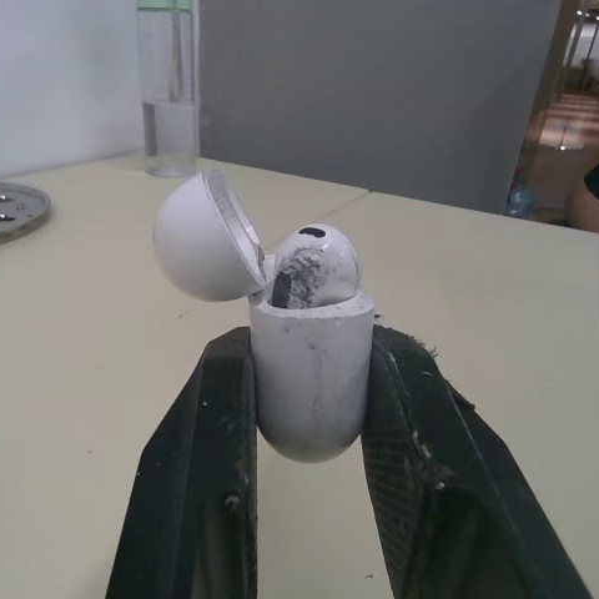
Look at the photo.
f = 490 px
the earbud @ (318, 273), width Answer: 13 millimetres
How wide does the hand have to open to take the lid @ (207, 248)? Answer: 16 millimetres
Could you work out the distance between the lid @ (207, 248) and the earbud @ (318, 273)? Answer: 18 millimetres
